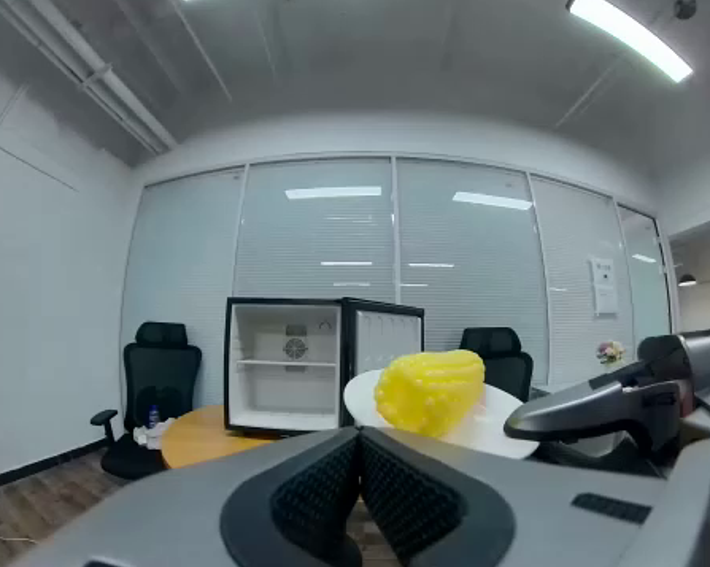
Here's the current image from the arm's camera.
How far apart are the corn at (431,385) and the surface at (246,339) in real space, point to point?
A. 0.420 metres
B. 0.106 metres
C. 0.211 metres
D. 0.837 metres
D.
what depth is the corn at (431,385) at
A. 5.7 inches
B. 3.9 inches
A.
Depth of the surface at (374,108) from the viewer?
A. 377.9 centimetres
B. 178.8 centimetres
B.
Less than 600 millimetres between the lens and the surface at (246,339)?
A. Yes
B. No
B.
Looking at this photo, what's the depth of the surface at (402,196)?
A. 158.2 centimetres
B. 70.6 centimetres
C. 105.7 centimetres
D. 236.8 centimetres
A.
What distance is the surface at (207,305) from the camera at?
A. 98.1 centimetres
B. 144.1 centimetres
B.
